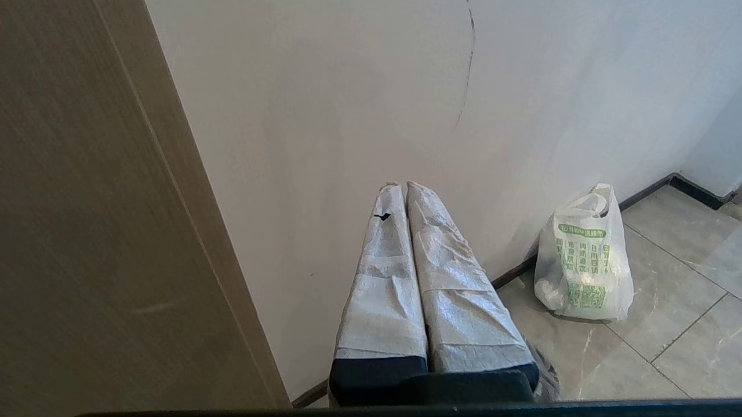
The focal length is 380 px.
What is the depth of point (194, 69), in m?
0.318
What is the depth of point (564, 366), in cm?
93.2
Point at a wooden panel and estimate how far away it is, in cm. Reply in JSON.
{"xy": [87, 231], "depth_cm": 17.9}
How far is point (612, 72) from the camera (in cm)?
70.7
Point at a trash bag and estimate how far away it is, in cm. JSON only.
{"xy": [585, 261], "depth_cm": 97.4}
